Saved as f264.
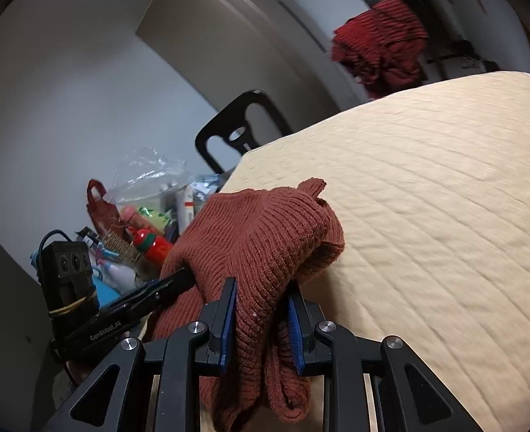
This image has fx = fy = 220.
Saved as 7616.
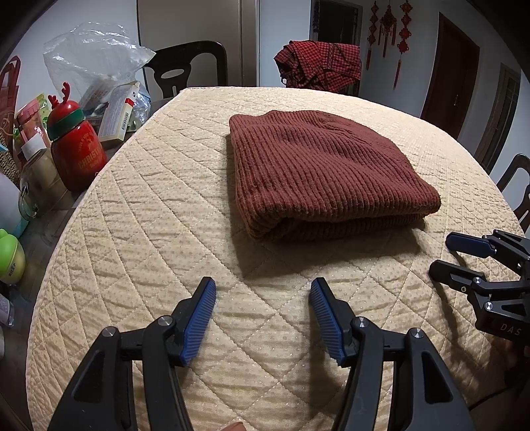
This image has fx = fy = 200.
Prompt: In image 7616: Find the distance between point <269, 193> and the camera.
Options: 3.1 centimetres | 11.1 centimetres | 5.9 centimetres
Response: 11.1 centimetres

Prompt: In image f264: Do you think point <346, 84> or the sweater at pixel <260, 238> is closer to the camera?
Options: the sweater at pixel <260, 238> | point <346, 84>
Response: the sweater at pixel <260, 238>

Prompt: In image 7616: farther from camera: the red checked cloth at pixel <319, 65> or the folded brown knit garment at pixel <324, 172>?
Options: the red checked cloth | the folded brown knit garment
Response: the red checked cloth

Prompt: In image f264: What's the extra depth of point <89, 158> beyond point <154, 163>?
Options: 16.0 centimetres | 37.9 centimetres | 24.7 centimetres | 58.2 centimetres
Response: 24.7 centimetres

